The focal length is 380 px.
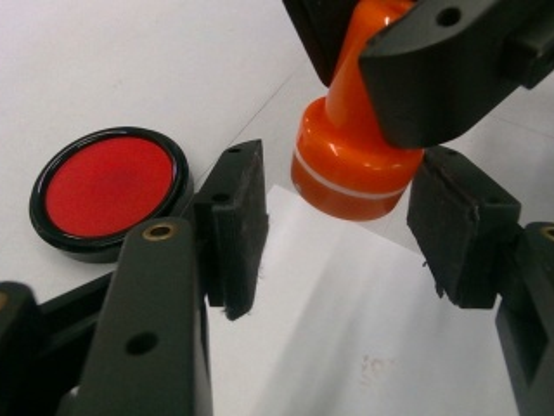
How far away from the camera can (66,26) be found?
10.67 inches

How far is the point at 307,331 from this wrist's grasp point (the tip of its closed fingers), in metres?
0.07

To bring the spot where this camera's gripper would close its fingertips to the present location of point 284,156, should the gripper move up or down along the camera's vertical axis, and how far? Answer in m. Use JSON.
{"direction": "up", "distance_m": 0.022}

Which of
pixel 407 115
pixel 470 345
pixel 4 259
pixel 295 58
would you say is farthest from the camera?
pixel 295 58

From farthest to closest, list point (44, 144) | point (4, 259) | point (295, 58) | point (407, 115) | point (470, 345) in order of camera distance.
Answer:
point (295, 58) > point (44, 144) > point (4, 259) > point (470, 345) > point (407, 115)

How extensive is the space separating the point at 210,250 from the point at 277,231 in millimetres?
104

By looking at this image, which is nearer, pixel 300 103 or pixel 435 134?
pixel 435 134

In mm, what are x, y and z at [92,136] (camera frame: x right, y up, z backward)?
(-89, 35, -192)

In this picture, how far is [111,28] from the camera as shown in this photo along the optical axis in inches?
10.50

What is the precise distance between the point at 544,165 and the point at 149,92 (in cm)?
22.3

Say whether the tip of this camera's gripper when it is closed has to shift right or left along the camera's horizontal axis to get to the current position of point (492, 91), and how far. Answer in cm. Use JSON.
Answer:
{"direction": "right", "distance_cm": 1.9}

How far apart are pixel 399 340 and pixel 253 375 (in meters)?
0.06

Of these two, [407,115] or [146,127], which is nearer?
[407,115]

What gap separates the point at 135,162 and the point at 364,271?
117mm

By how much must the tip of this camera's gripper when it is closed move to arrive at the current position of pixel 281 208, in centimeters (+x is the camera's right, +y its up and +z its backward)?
(-1.3, -0.5, -7.1)

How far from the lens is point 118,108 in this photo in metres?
0.22

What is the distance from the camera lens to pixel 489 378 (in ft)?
0.43

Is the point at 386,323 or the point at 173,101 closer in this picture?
the point at 386,323

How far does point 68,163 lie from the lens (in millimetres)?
185

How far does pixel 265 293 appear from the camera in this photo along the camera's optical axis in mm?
156

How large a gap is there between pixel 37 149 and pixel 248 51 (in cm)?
13.3

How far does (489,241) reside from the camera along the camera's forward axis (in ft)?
0.21

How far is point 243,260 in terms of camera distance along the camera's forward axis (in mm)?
68

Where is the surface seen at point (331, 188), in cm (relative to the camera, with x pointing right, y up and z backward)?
(1.1, 0.4, -7.3)

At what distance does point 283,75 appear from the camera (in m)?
0.23

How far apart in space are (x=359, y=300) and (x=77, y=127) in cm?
17.7

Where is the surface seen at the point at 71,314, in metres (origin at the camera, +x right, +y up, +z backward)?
(-0.030, -0.016, -0.058)
